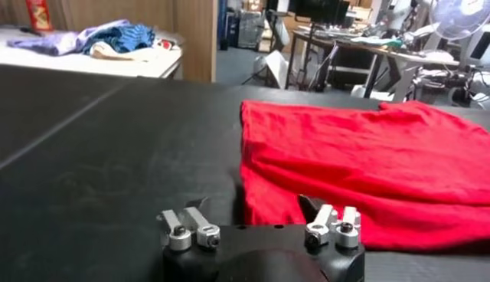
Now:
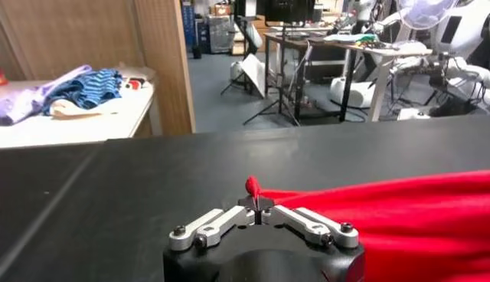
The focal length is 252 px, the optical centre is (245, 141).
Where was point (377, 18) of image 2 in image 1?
[409, 29]
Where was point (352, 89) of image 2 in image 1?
[372, 96]
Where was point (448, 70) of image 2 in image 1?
[472, 84]
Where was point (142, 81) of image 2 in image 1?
[173, 44]
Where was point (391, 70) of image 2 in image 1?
[415, 80]
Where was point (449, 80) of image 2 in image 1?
[473, 96]
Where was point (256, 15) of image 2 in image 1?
[287, 12]
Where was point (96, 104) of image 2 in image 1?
[130, 51]
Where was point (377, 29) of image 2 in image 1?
[407, 39]
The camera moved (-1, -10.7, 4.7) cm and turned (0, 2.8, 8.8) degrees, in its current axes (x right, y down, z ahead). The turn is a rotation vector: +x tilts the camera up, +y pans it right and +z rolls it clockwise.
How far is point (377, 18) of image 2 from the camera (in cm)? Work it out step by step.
In image 1: (409, 29)
Lens distortion: small
Corrected for the turn = (409, 29) rotated by (0, -2.8, -8.8) degrees = (374, 10)
Parallax in y = 10 - 18 = -8 px, too small to triangulate
Estimated depth ≈ 257.3 cm
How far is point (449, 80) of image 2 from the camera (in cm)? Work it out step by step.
In image 1: (473, 96)
Lens distortion: small
Corrected for the turn = (473, 96) rotated by (0, -2.8, -8.8) degrees = (443, 66)
Parallax in y = 66 - 80 = -14 px
Pixels from centre = 66 - 141 = -75 px
Depth = (focal length · move down - pixels from centre · move ahead) / parallax = (252 · (-10.7) - (-75) · 4.7) / (-14) = (-2696.4 - (-352.5)) / (-14) = -2343.9 / (-14) = 167.4 cm
